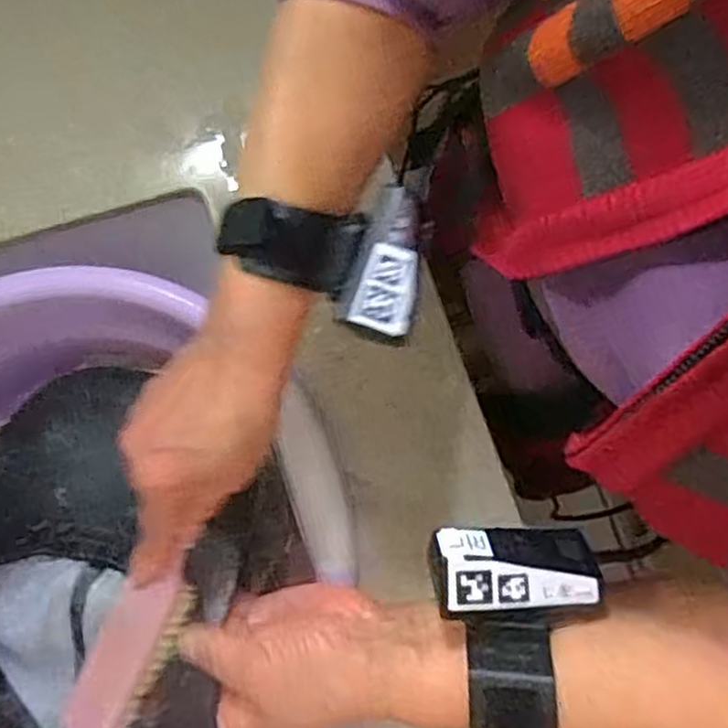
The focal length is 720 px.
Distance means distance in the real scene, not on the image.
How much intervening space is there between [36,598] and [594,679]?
0.307m

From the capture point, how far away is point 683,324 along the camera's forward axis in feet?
0.936

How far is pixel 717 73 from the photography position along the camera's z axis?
0.214 metres

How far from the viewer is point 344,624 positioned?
0.358 metres

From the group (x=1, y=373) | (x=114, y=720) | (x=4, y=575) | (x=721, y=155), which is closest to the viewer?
(x=721, y=155)

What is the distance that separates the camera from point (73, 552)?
438mm

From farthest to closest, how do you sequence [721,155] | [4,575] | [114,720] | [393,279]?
1. [4,575]
2. [114,720]
3. [393,279]
4. [721,155]

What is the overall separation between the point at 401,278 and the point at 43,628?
12.14 inches

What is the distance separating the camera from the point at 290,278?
0.316m

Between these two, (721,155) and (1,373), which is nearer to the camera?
(721,155)

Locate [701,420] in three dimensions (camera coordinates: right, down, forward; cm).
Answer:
(10.9, 1.6, 25.5)

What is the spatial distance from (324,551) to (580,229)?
256 millimetres

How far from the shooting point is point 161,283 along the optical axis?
0.460m

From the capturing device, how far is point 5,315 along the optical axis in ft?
1.478

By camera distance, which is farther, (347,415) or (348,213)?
(347,415)

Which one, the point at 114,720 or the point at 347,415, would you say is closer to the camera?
the point at 114,720

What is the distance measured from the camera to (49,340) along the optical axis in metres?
0.487

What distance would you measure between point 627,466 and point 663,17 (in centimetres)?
15.3

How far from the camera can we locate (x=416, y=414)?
48.3 cm

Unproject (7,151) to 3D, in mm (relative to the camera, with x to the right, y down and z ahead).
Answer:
(-260, -154, 482)

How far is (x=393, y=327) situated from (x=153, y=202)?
0.250 m

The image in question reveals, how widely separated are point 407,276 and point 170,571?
195 mm

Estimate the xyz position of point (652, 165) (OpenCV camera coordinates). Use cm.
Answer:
(9.7, -6.8, 25.0)
